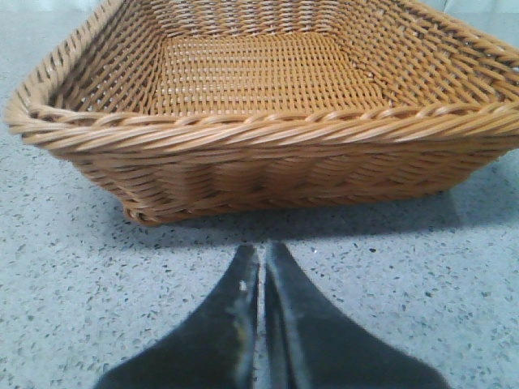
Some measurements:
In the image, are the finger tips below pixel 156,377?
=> No.
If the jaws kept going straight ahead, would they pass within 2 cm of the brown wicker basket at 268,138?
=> no
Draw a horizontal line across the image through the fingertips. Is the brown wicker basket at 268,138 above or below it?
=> In the image, the brown wicker basket at 268,138 is above the fingertips.
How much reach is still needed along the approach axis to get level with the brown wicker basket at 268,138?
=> Around 46 mm forward.
